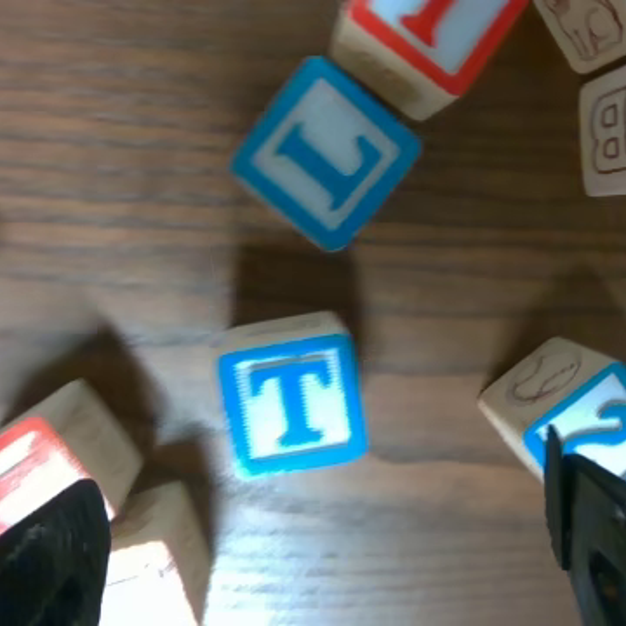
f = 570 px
(1) Sideways and up-down adjustment to point the claw at the blue-edged cube at (287, 357)? A rough figure will do. Tell me briefly.
Solution: Shift 1 cm to the left and 1 cm up.
(2) how much to move the arm left or right and up or down so it lines up with the block at (329, 150)
A rough figure will do. Tell me briefly.
Solution: You'd go 0 cm to the right and 5 cm up.
(3) Moving forward 2.7 cm along where it's aimed, does the hand stay short of the blue-edged cube at (287, 357)?
Solution: Yes.
